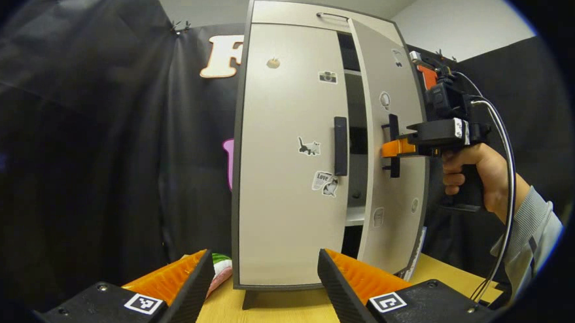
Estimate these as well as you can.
<question>Where in the image do you see the shoe cabinet, and how far from the camera (in cm)?</question>
<answer>(297, 144), 45.4 cm</answer>
<question>At what distance from the camera does the spot at pixel (214, 8) appear (cm)?</question>
<answer>approximately 89.0 cm</answer>
